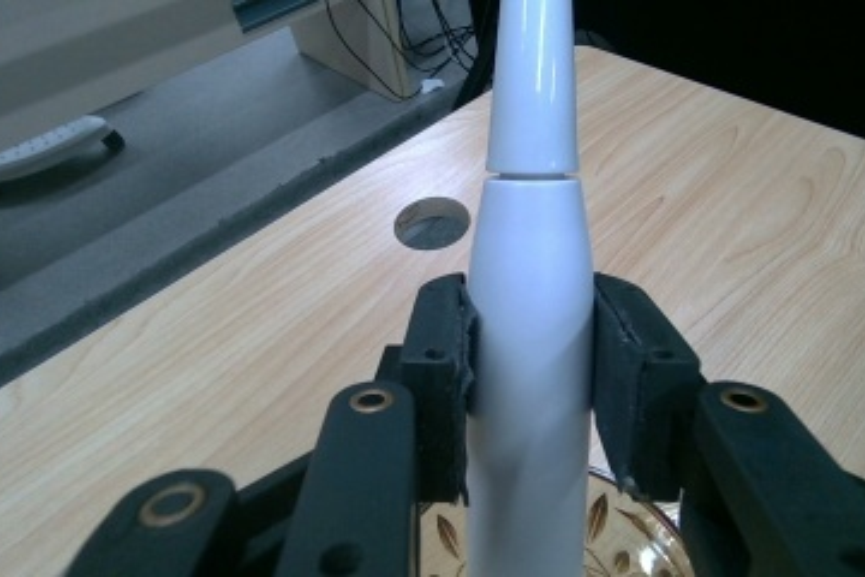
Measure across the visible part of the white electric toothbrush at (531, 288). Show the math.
True size: about 2.2 cm
Opposite edges: (469, 288), (592, 288)
Size in pixels = 592 - 469 = 123 px
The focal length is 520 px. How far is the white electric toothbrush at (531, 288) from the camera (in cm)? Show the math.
Depth = focal length * true size / size in pixels = 520 * 2.2 / 123 = 9.3 cm
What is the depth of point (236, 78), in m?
1.716
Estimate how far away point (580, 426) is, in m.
0.095
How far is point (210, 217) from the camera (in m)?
1.281
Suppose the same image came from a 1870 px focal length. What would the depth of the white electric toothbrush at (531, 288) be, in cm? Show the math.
Depth = focal length * true size / size in pixels = 1870 * 2.2 / 123 = 33.4 cm
